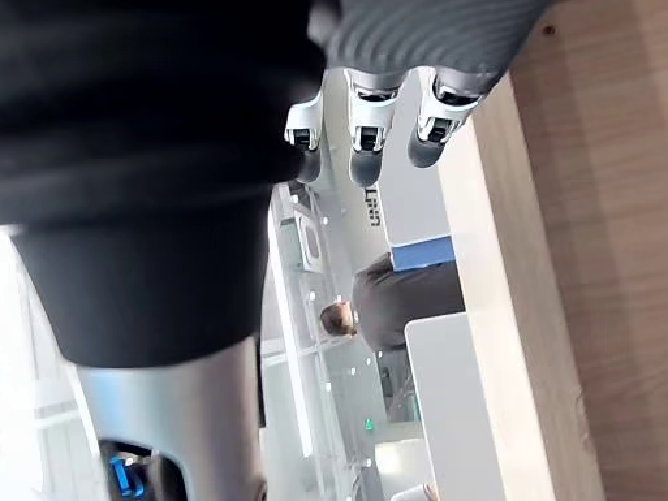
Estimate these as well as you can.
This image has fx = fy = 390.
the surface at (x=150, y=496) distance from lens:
6.0 cm.
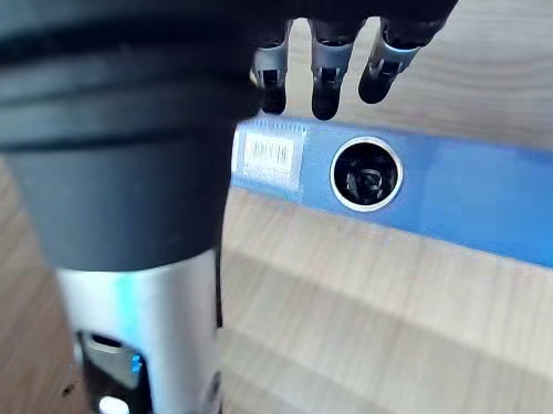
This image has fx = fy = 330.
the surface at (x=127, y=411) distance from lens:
6.5 cm.
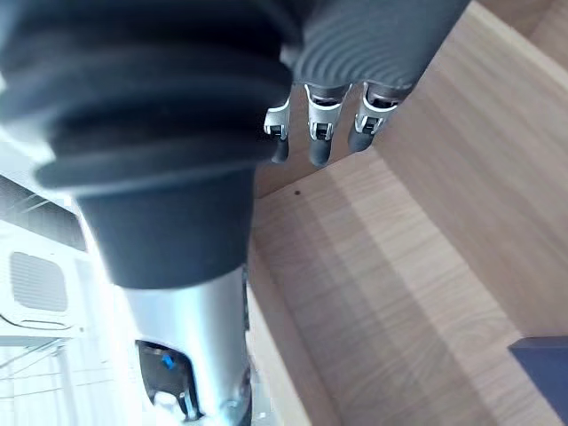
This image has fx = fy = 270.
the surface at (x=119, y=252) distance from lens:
7.2 cm.
